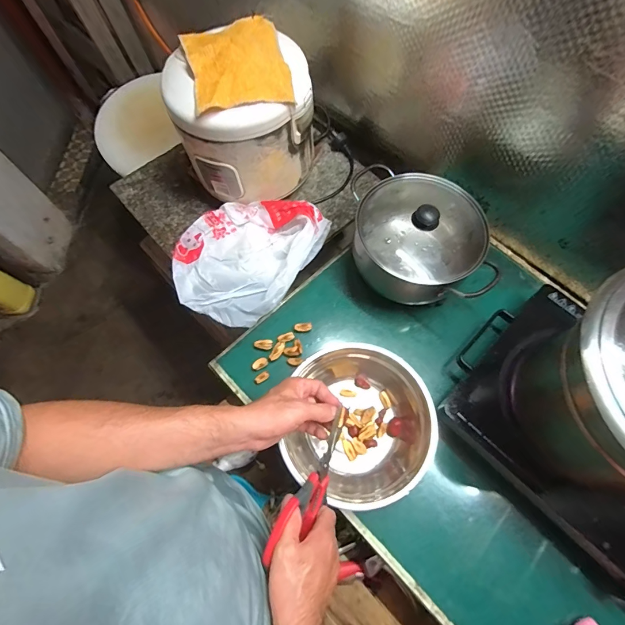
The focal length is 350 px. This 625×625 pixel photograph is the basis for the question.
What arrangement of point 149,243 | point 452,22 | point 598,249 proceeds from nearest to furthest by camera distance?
point 452,22
point 598,249
point 149,243

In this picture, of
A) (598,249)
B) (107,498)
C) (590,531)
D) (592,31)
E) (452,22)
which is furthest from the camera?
(598,249)

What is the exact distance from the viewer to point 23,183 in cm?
151.6

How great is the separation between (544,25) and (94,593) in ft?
2.41

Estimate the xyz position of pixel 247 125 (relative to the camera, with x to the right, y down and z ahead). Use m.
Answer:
(-0.107, -0.310, 0.593)

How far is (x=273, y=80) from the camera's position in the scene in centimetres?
58.9

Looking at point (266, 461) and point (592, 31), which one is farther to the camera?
point (266, 461)

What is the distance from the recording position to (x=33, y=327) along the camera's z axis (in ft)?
5.36

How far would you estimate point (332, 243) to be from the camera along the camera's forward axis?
0.96 metres

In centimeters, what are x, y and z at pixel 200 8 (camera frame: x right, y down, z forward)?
(-36.8, -100.2, 119.1)

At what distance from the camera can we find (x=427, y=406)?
52.4cm

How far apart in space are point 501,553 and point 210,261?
70.5 centimetres

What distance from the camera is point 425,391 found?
530mm

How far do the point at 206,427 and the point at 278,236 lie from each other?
0.44 m

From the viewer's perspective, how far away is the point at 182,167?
0.85 metres

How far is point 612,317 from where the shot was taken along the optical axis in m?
0.35

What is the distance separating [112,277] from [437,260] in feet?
5.36

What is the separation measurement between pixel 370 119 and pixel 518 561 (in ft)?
2.90

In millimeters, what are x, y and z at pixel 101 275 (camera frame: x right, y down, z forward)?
(-1006, -173, 1728)

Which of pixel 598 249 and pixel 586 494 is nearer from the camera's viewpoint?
pixel 586 494

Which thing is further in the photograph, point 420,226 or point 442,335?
point 442,335

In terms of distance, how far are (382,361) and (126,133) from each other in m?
0.96

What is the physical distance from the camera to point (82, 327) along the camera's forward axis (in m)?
1.64
